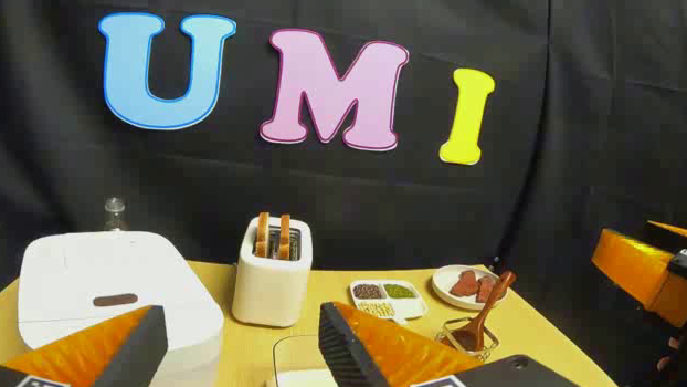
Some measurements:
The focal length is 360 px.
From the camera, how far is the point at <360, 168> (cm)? 84.8 centimetres
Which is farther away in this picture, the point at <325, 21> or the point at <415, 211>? the point at <415, 211>
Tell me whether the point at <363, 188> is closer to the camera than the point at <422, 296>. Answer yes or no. no
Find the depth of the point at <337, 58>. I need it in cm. 76.3 centimetres
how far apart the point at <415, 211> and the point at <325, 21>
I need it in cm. 57.0 centimetres
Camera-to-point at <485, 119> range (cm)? 89.1 centimetres
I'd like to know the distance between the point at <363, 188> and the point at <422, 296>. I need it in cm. 32.4 centimetres
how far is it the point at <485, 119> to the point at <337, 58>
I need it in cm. 44.1 centimetres
